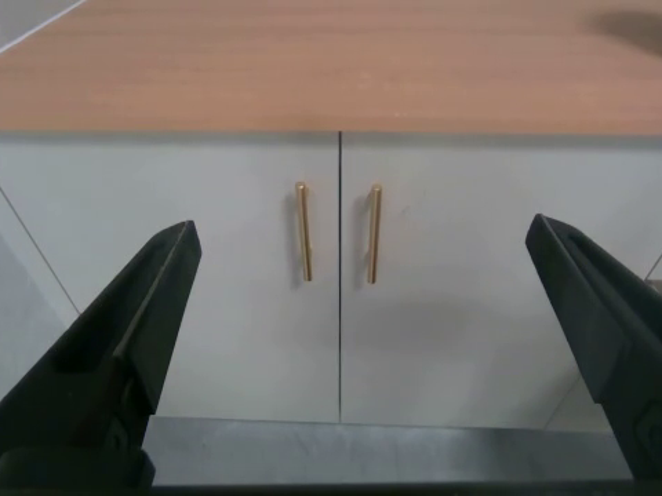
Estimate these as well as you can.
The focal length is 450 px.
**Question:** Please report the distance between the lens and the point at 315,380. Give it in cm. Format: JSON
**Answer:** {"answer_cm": 74.3}

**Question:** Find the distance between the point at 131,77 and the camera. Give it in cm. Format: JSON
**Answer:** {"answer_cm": 44.6}

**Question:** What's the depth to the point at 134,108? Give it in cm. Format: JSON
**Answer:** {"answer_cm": 40.4}

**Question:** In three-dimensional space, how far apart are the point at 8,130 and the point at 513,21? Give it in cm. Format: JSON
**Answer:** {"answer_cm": 64.5}

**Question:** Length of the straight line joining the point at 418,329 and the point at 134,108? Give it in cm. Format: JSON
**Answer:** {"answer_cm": 45.5}

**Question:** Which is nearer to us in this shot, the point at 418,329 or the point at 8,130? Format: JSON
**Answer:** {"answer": "point at 8,130"}

